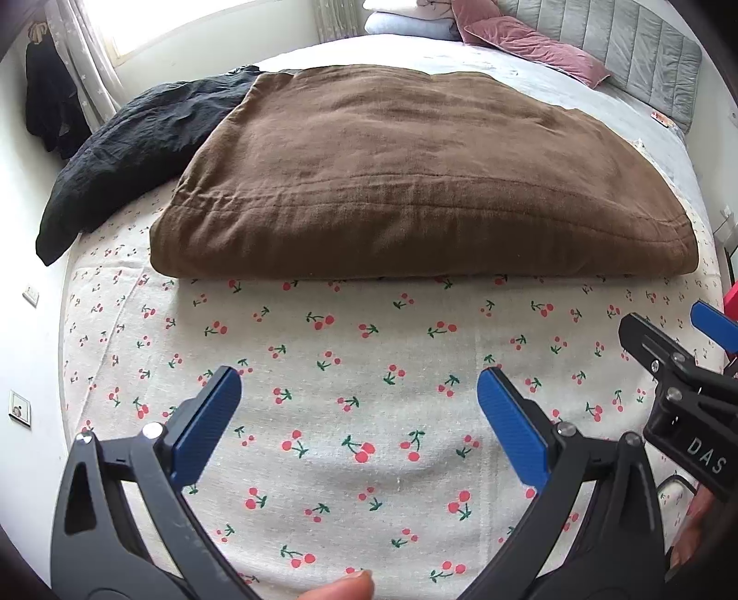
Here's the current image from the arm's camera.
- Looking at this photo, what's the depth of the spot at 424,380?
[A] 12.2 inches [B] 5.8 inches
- B
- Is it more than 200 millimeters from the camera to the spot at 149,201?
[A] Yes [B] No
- A
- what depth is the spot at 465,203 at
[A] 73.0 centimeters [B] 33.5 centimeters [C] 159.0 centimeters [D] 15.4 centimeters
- D
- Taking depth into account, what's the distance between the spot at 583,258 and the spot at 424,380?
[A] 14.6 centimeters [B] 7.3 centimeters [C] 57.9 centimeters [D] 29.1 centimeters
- A
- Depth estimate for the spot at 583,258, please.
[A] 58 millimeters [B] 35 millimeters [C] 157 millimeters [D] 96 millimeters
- C
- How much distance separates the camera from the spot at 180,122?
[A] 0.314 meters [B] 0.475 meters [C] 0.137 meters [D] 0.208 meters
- A
